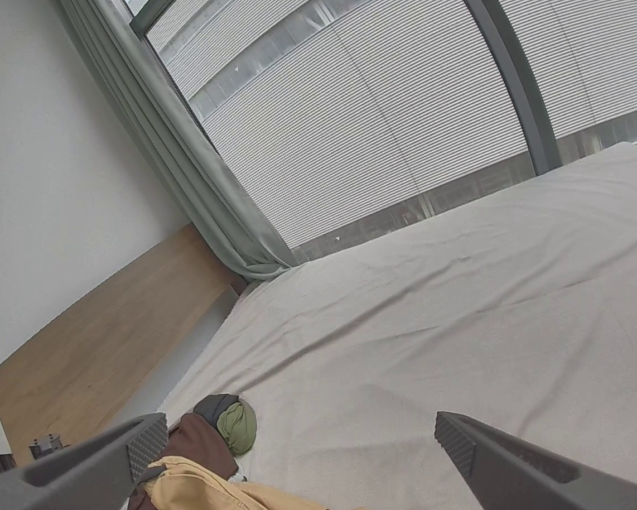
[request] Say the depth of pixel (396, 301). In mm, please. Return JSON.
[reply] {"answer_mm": 790}
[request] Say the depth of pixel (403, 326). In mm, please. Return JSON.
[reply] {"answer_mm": 681}
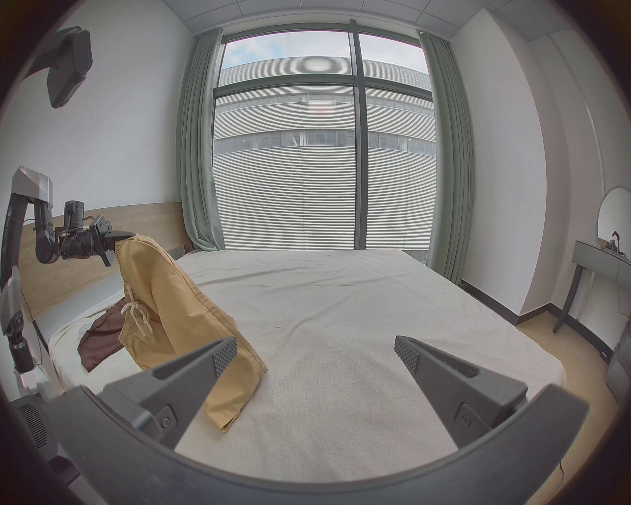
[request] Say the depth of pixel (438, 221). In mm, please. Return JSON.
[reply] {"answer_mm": 1323}
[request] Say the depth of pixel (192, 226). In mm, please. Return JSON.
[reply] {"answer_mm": 1295}
